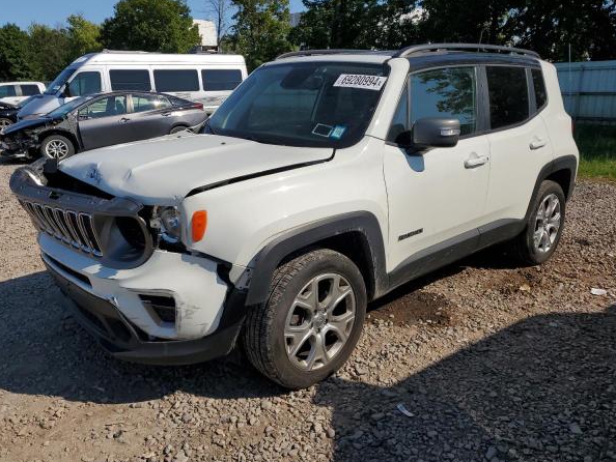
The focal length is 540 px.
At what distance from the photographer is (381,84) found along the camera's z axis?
11.1 ft

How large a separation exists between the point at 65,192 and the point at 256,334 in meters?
1.28

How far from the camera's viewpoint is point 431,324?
387 centimetres

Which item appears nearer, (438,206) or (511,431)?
(511,431)

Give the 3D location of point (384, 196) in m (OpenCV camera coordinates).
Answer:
(0.45, -0.21, 3.18)

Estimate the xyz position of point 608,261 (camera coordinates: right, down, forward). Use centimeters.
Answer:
(288, 29, 514)

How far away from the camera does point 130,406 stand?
3.03 metres

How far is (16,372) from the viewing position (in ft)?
11.0

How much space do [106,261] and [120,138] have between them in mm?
9550

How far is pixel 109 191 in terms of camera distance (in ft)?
9.17

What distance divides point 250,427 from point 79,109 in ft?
34.0

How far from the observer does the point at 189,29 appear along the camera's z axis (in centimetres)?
4632

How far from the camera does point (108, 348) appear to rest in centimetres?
286

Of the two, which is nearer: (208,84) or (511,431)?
(511,431)

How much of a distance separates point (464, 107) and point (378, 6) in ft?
78.9

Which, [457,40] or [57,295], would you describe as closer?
[57,295]

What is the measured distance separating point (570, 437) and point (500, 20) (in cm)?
2372

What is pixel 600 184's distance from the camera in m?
8.74

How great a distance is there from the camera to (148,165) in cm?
292

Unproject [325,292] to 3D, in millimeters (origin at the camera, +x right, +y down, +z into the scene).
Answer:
(98, 351, 3064)

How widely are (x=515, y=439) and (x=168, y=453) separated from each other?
1712 mm

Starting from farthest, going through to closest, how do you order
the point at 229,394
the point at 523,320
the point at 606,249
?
the point at 606,249
the point at 523,320
the point at 229,394

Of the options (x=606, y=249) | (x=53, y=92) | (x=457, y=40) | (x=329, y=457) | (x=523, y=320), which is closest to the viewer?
(x=329, y=457)
